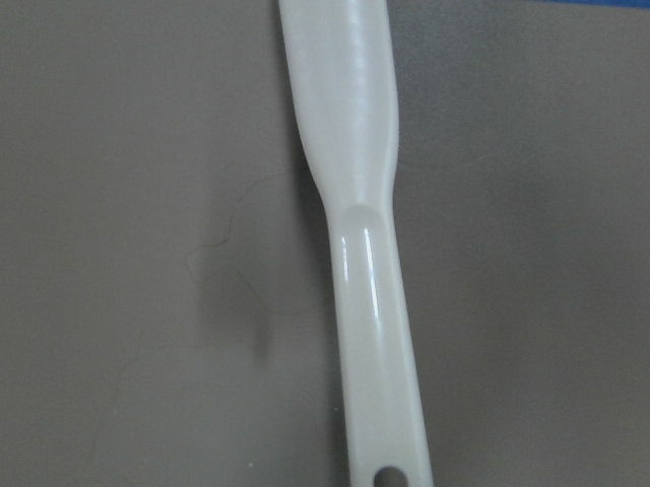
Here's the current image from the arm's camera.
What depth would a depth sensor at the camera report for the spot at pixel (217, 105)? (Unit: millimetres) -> 227 mm.
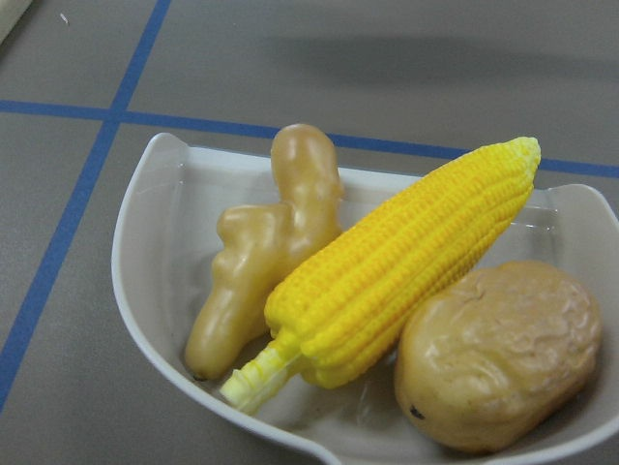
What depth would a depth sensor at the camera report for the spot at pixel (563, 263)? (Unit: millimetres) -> 239 mm.
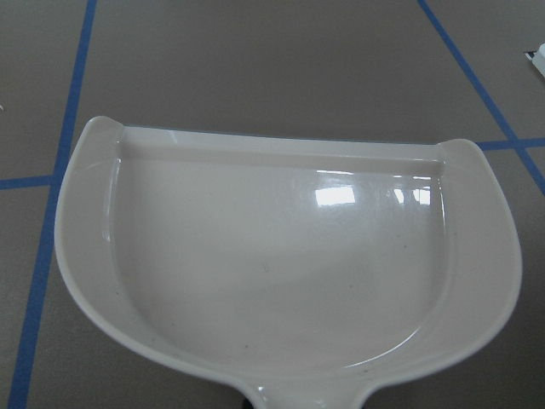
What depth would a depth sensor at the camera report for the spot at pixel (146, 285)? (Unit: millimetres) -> 251 mm.
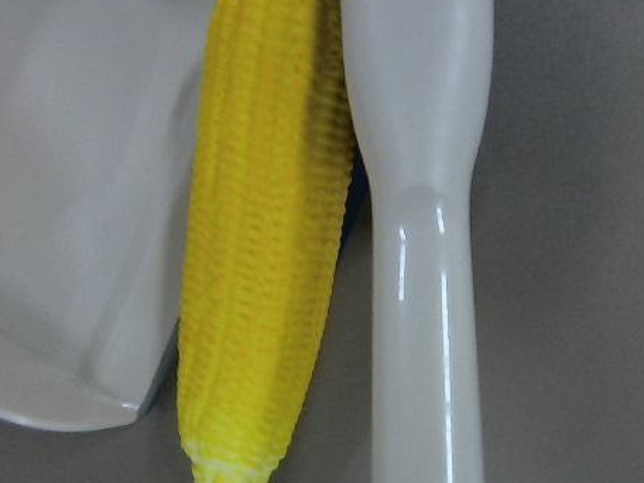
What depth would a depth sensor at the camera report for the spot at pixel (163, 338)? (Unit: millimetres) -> 235 mm.
